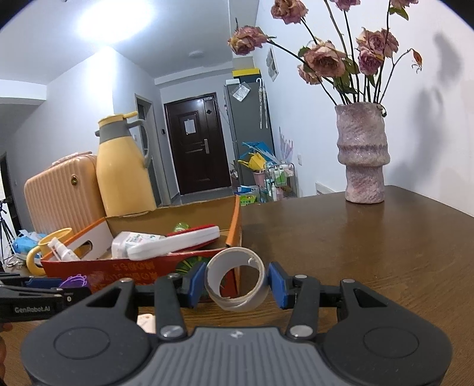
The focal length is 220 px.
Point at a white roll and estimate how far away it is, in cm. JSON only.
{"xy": [227, 259], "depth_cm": 14.5}
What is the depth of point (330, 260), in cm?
28.3
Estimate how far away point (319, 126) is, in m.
1.204
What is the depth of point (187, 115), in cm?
429.0
